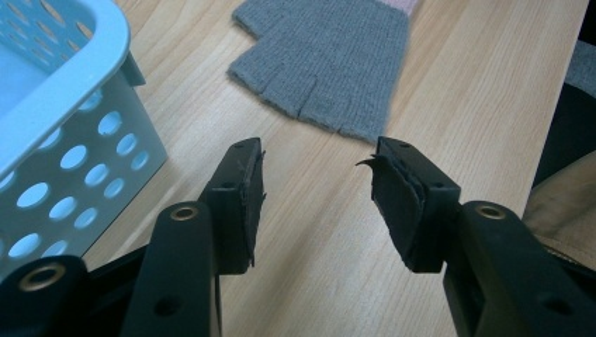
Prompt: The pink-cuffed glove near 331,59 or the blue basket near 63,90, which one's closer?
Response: The blue basket is closer to the camera.

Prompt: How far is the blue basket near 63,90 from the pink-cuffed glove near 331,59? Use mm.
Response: My estimate is 141 mm.

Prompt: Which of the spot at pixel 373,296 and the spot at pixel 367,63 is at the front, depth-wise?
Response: It looks like the spot at pixel 373,296 is nearer.

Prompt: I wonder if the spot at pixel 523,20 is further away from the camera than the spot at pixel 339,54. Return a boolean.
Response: True

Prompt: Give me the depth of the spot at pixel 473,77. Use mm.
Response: 198 mm from the camera.

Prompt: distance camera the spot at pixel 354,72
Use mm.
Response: 181 mm from the camera.

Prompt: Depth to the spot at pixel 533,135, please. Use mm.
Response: That's 185 mm.

